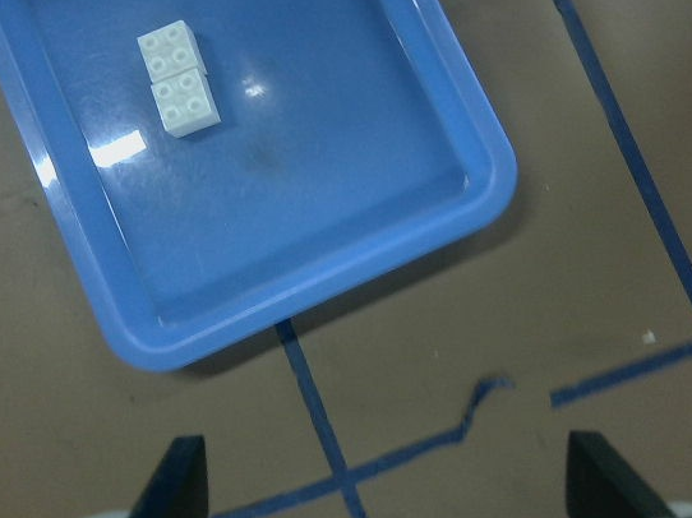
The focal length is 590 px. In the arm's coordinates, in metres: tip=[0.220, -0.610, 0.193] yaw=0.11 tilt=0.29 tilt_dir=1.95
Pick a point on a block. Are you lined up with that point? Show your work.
Block: at (171, 51)
Spot straight below the gripper: (388, 382)
Error right in the image ≈ -0.130 m
Error up in the image ≈ 0.209 m
Image right, in the arm's axes = (cos(yaw), sin(yaw)) = (cos(0.11), sin(0.11)) = (0.994, 0.110)
Image up, in the arm's axes = (-sin(yaw), cos(yaw)) = (-0.110, 0.994)
Move = error right × image right + error up × image up = -0.130 × (0.994, 0.110) + 0.209 × (-0.110, 0.994) = (-0.152, 0.193) m
Goal = tip + move = (0.220, -0.610) + (-0.152, 0.193) = (0.068, -0.417) m
Distance to move = √((-0.152)² + 0.193²) = 0.246 m
Lined up (within 0.02 m)? 0.246 ≥ 0.02, so no
